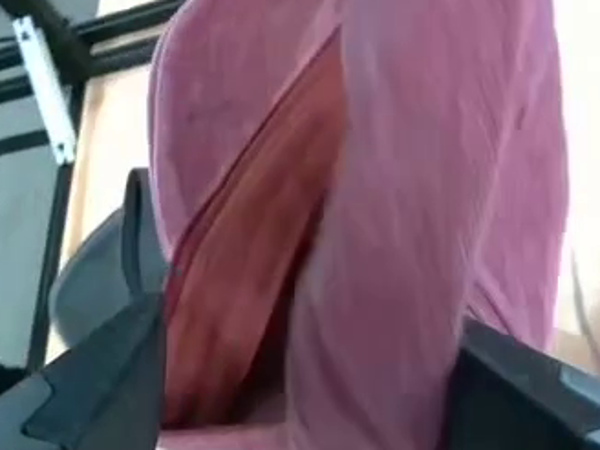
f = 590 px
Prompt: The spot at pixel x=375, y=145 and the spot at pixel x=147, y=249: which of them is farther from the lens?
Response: spot at pixel x=147, y=249

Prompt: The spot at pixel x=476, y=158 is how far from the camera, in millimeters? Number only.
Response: 88

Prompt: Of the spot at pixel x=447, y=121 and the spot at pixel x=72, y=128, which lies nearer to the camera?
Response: spot at pixel x=447, y=121

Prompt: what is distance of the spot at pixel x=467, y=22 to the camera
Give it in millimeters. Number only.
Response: 88

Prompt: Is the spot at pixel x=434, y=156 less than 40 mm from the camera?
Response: nope

